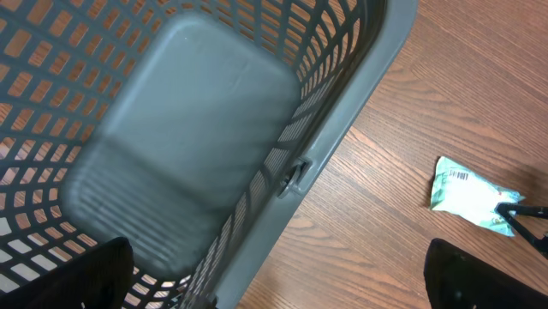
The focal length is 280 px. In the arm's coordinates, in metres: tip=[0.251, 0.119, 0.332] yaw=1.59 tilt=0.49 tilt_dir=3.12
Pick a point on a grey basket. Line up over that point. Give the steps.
Grey basket: at (231, 82)
Where the gripper would land: (270, 216)
Gap right in the image: about -0.058 m
Gap up in the image: about 0.152 m
Image right, in the arm's axes = (cos(yaw), sin(yaw)) = (cos(1.59), sin(1.59)) = (-0.019, 1.000)
Image up, in the arm's axes = (-sin(yaw), cos(yaw)) = (-1.000, -0.019)
Move = gap right * image right + gap up * image up = -0.058 * (-0.019, 1.000) + 0.152 * (-1.000, -0.019) = (-0.151, -0.061) m
New position = tip + move = (0.251, 0.119) + (-0.151, -0.061) = (0.100, 0.058) m
Length of the move = sqrt((-0.151)^2 + (-0.061)^2) = 0.163 m
Already lined up (within 0.02 m)? 0.163 >= 0.02, so no
